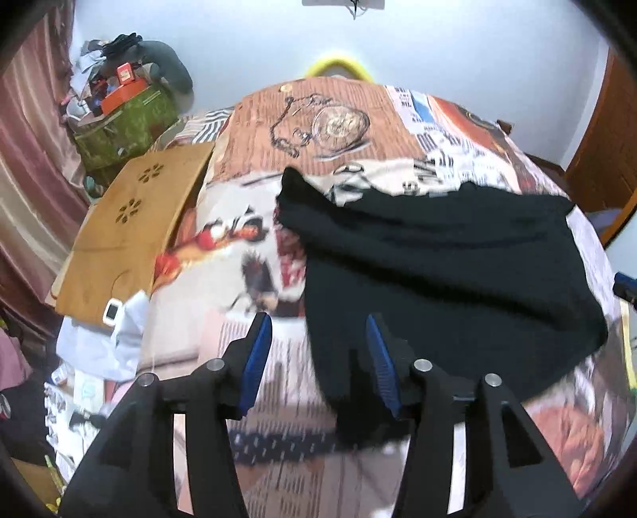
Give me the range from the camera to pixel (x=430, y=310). Pixel (x=430, y=310) sits about 0.191 m away.
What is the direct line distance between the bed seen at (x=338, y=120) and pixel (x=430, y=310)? About 0.450 m, straight-line.
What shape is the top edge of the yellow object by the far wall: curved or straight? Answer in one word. Curved
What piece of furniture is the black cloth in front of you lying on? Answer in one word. Bed
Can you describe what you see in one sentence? A black garment is spread out on a bed with a printed newspaper-style cover, with a brown board and a pile of belongings to the left, a curtain at the far left, and black gripper jaws in the foreground.
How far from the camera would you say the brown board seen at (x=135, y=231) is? Maybe 0.385 m.
